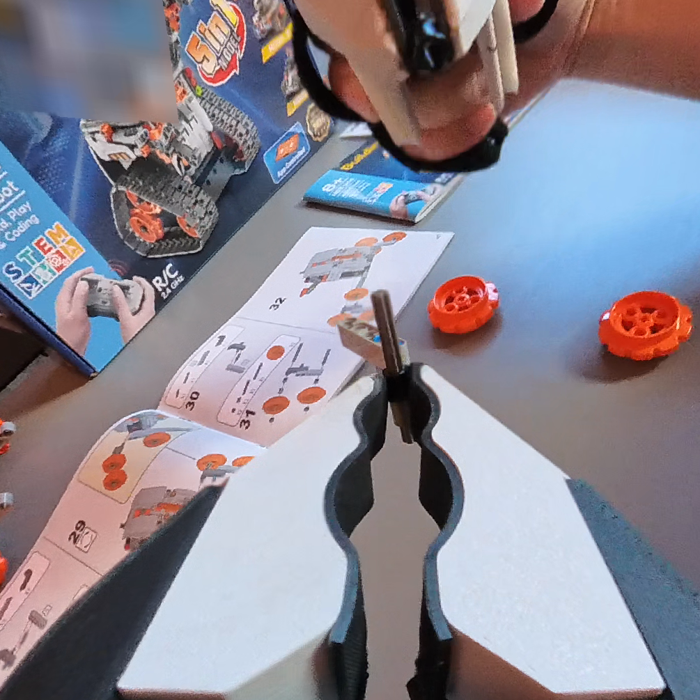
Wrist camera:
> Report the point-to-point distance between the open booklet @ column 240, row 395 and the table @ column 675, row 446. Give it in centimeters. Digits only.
23.2
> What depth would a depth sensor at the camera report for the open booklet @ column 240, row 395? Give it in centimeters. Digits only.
33.7
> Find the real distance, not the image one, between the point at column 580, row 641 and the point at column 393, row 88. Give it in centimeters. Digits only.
15.7
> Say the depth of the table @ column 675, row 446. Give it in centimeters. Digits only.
21.5
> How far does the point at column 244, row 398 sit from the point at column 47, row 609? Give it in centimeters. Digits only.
14.7
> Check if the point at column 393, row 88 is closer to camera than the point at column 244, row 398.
yes
